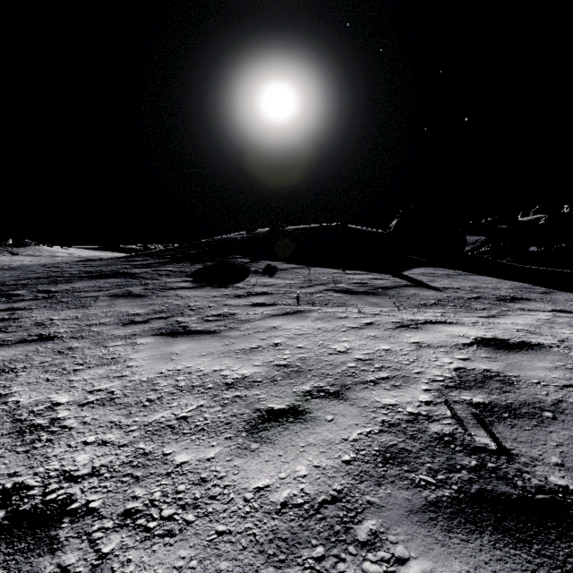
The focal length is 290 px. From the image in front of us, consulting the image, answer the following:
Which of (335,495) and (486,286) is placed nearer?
(335,495)

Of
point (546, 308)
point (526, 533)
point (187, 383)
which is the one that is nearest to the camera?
point (526, 533)

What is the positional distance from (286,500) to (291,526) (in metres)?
0.12

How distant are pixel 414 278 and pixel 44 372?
8667 mm

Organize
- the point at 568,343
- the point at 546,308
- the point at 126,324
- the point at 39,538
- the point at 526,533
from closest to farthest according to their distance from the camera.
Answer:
the point at 526,533 < the point at 39,538 < the point at 568,343 < the point at 126,324 < the point at 546,308

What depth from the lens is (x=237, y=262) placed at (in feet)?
40.5

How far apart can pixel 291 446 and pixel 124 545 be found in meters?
0.82

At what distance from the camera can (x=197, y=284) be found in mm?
8500

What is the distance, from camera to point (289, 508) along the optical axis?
1222 millimetres

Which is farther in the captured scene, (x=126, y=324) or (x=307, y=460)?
(x=126, y=324)

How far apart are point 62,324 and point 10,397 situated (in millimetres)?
3004

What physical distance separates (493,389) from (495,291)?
6.37 metres

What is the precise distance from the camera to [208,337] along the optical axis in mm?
3961

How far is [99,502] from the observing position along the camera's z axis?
52.7 inches

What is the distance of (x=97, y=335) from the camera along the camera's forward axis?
448 cm

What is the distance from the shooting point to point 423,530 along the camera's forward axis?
1.11m

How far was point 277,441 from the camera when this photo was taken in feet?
5.39

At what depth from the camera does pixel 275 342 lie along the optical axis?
3.43 meters

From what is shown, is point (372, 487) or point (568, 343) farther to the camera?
point (568, 343)

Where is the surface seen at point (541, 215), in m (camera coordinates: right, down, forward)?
(56.46, -15.78, 63.50)

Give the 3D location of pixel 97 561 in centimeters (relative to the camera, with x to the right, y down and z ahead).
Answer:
(-71, 103, 107)

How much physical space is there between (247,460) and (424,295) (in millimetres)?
6060

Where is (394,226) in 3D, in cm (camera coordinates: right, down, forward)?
(734, -411, 1950)
